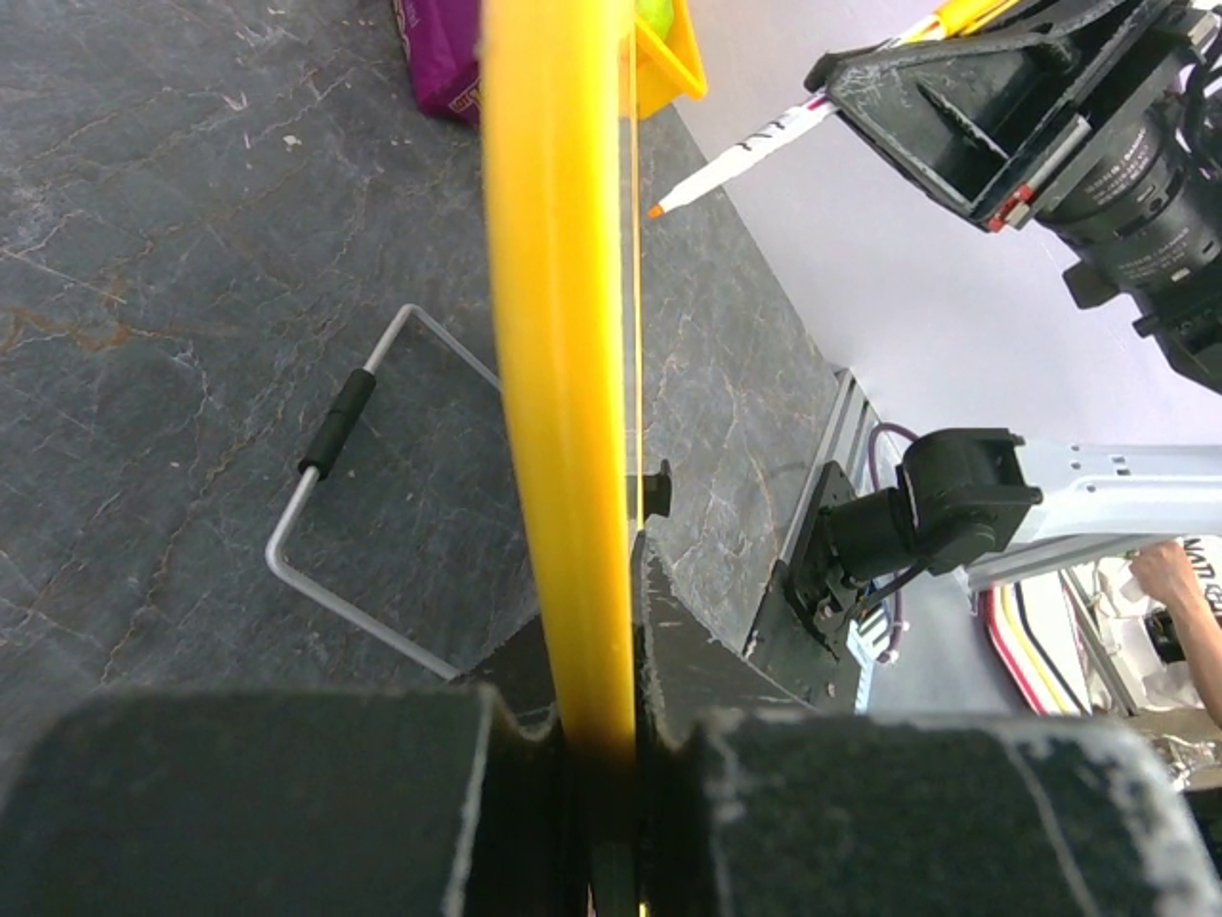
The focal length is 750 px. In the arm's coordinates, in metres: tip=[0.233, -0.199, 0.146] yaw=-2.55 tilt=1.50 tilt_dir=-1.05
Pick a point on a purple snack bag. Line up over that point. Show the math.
Purple snack bag: pixel (451, 39)
Spot straight below the gripper: (285, 707)
Gap right in the image ≈ -0.016 m, after correcting for the viewing angle (in raw pixels, the point is right of the landing spot)
Gap up in the image ≈ 0.331 m
Image right, in the arm's axes = (cos(yaw), sin(yaw)) = (cos(-2.55), sin(-2.55)) = (-0.830, -0.558)
Image up, in the arm's axes = (-sin(yaw), cos(yaw)) = (0.558, -0.830)
Move = gap right × image right + gap up × image up = -0.016 × (-0.830, -0.558) + 0.331 × (0.558, -0.830) = (0.198, -0.266) m
Goal = tip + move = (0.233, -0.199) + (0.198, -0.266) = (0.431, -0.465) m
Distance to move = √(0.198² + (-0.266)²) = 0.332 m
Already lined up (within 0.02 m)? 0.332 ≥ 0.02, so no
